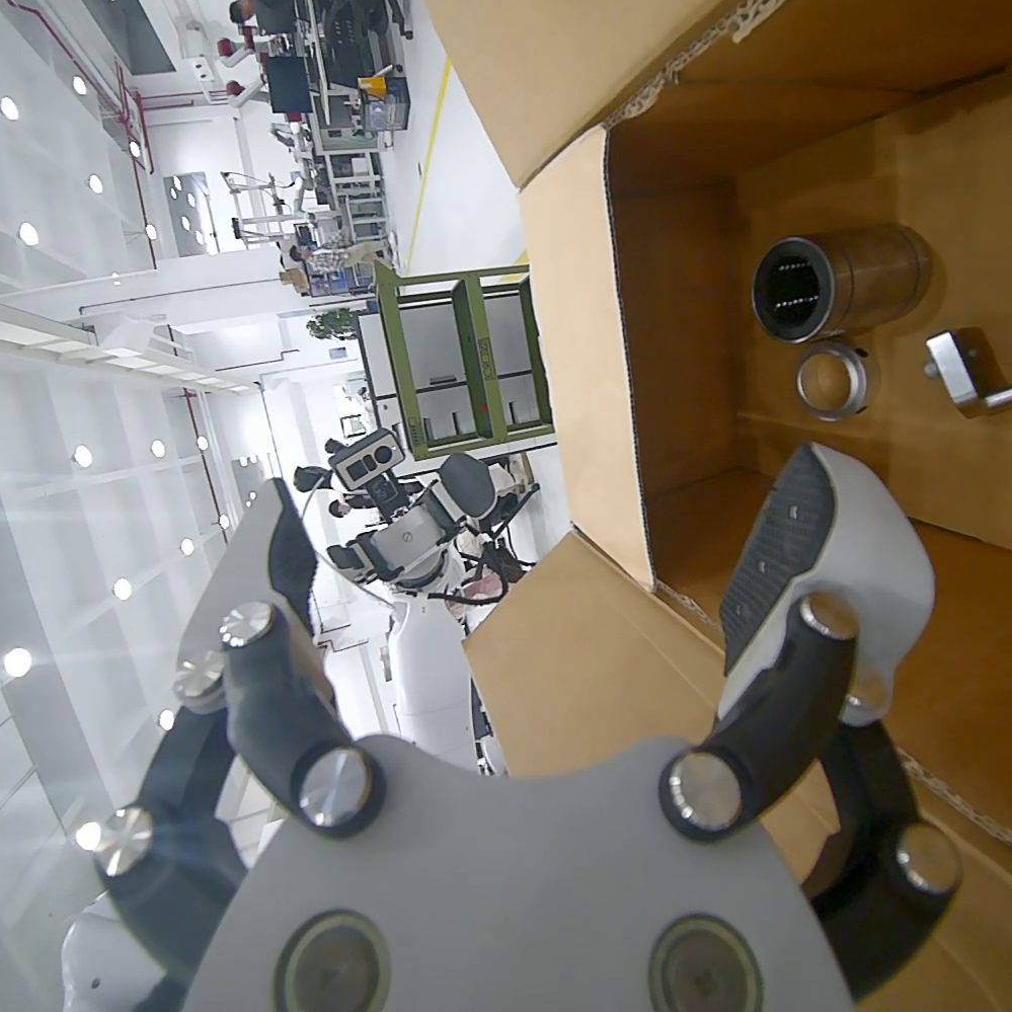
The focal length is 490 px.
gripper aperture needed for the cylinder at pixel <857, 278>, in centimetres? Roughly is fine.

approx. 4 centimetres

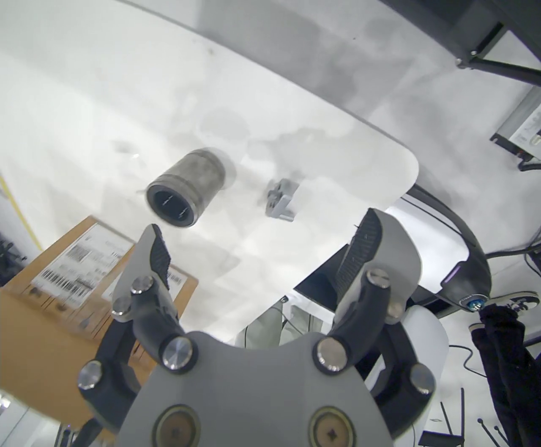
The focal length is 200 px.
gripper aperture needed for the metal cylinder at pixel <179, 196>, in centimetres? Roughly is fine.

approx. 5 centimetres

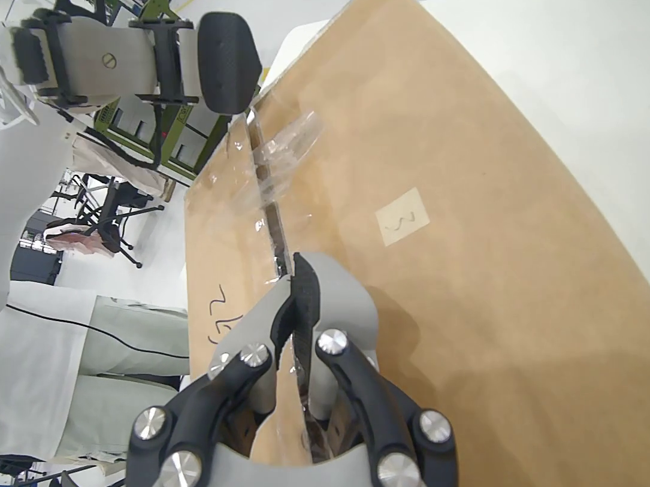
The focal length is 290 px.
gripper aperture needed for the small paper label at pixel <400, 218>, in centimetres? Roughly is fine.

approx. 2 centimetres

